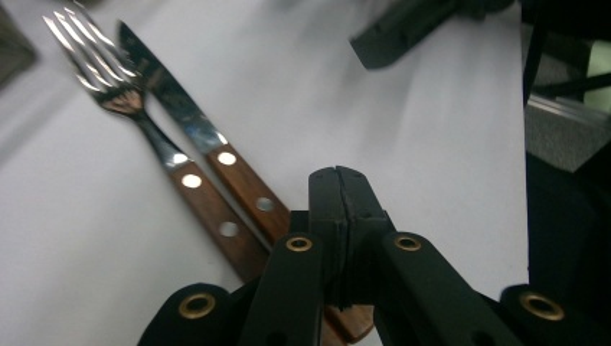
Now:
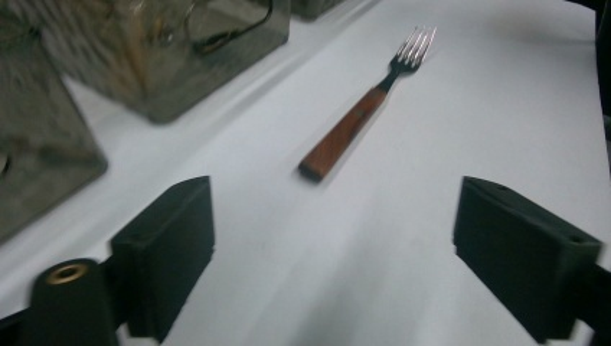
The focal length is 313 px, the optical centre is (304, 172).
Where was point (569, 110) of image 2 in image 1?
[482, 114]
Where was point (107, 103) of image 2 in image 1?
out of view
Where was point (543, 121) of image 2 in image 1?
[446, 147]
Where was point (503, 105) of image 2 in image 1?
[389, 127]
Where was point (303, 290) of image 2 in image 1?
out of view
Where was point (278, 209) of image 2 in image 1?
out of view
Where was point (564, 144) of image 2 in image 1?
[470, 190]
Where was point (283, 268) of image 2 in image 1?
out of view
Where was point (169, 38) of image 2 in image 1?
out of view
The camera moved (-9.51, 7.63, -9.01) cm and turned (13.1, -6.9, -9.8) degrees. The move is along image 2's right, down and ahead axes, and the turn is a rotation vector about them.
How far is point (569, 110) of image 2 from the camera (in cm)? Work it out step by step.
In image 1: (482, 114)
Lens distortion: small
Without the rotation = (482, 114) rotated by (-13.1, 6.9, 9.8) degrees = (536, 221)
Disparity in y = 221 - 110 = 111 px
Pixels from centre = 221 - 172 = 49 px
Depth = (focal length * move down - pixels from centre * move ahead) / disparity = (313 * 7.63 - 49 * (-9.01)) / 111 = (2388.19 - (-441.49)) / 111 = 2829.68 / 111 = 25.5 cm
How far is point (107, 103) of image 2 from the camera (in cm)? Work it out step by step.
In image 1: out of view, so can't triangulate
Depth by eye ~ 20.6 cm
